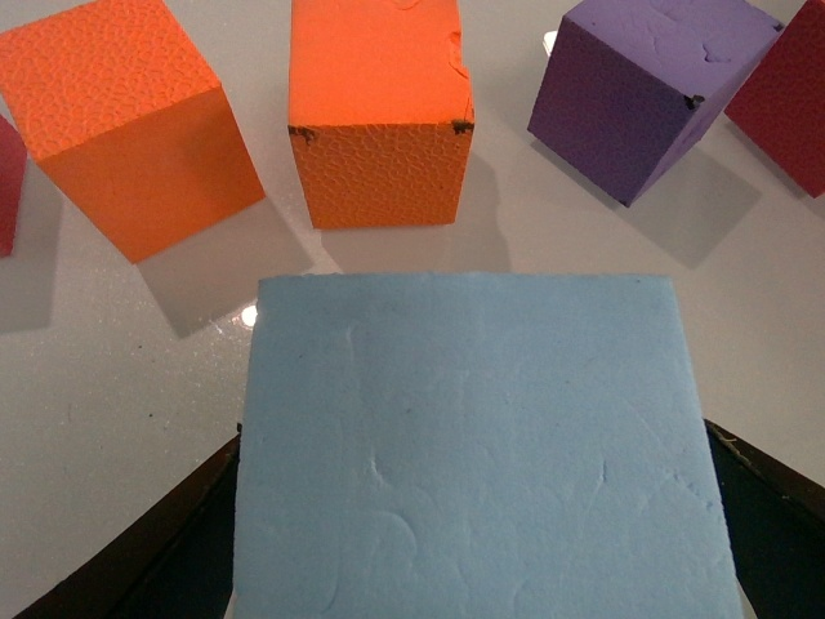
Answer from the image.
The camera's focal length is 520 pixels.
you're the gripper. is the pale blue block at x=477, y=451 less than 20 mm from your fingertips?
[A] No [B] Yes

A

